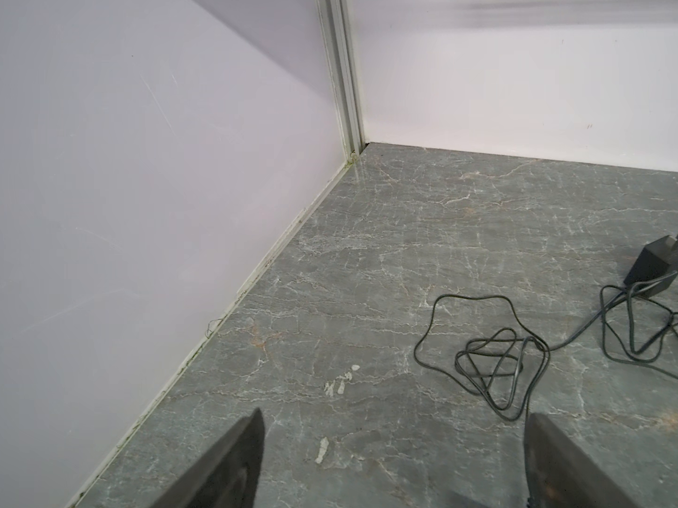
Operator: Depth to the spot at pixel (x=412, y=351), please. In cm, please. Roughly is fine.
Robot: Around 30 cm
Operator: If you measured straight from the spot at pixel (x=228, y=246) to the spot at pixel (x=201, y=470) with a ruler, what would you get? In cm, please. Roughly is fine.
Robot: Around 38 cm
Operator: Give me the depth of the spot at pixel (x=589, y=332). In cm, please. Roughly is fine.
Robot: Around 27 cm
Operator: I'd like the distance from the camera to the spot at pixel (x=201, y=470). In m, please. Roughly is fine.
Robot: Around 0.07 m
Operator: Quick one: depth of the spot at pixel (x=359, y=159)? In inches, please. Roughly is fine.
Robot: Around 22 in
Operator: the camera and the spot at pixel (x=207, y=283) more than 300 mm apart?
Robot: Yep
